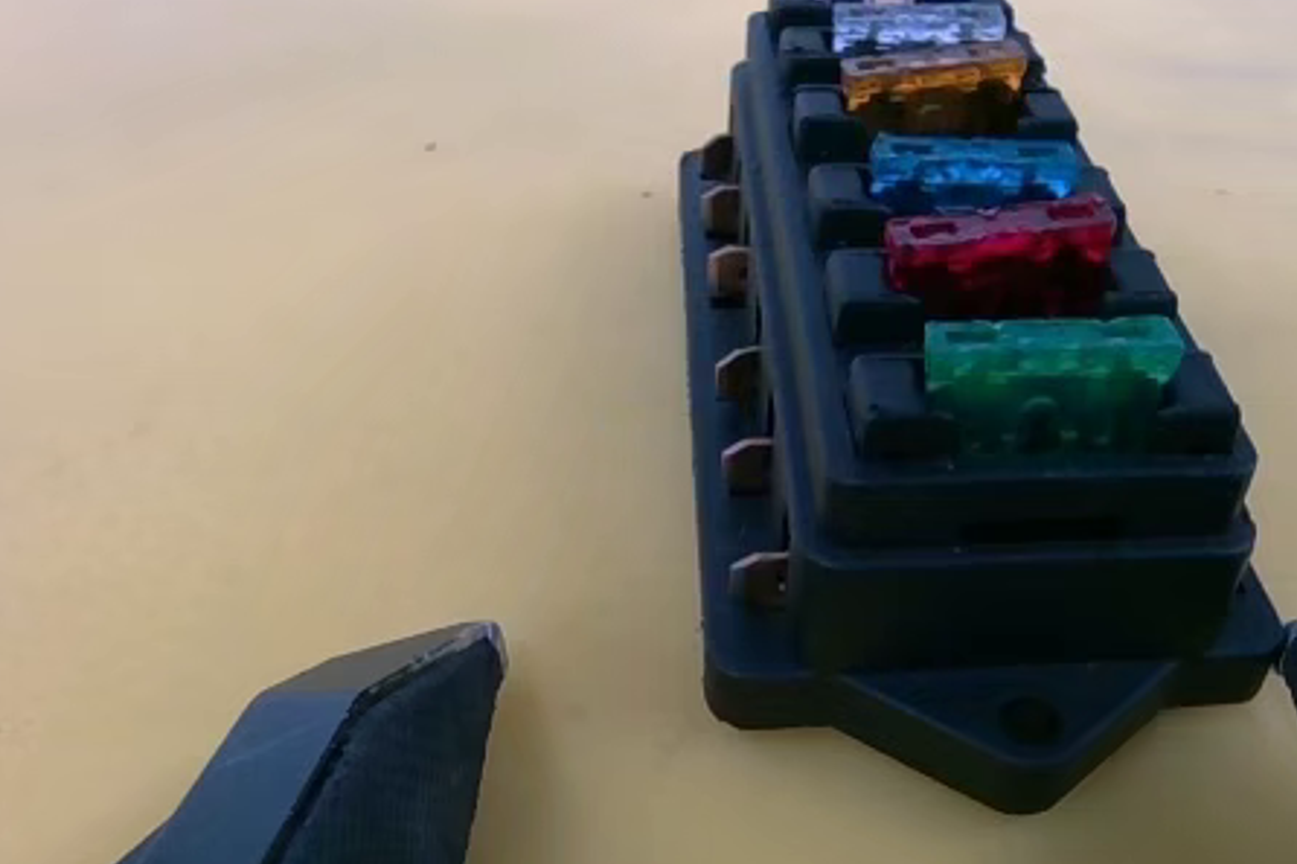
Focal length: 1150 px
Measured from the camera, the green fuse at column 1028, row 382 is 0.093 meters away.
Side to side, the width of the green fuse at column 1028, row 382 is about 0.011 meters.
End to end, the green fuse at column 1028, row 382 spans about 0.020 meters.
